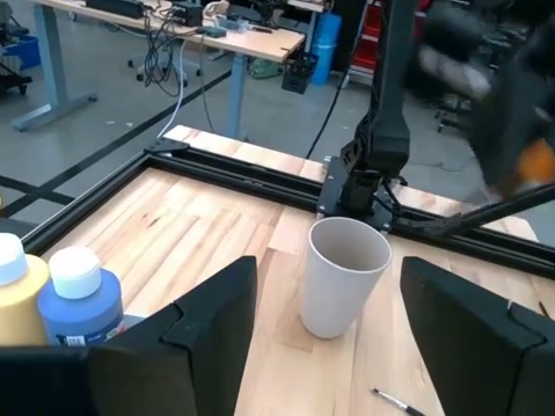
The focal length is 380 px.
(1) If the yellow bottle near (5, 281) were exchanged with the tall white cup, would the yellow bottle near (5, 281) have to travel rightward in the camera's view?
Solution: yes
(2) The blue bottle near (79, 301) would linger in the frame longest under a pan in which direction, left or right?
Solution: left
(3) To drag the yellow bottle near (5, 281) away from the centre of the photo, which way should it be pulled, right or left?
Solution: left
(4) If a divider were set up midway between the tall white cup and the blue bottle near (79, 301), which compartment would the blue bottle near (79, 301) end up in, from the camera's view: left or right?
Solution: left
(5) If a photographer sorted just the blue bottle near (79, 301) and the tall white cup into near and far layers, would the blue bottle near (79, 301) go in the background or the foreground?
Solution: the foreground
